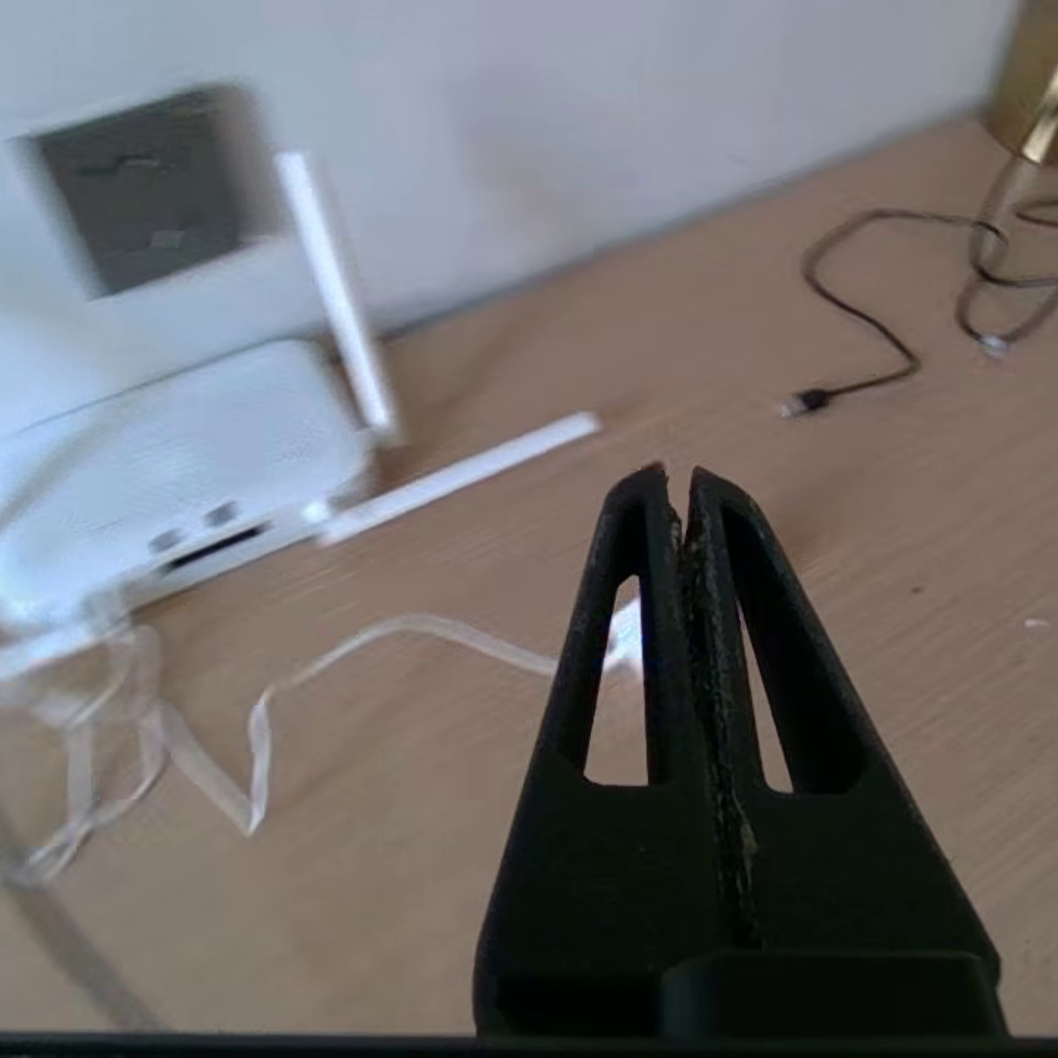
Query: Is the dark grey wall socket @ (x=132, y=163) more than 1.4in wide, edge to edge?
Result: yep
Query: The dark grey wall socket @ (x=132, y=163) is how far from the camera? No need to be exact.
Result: 46cm
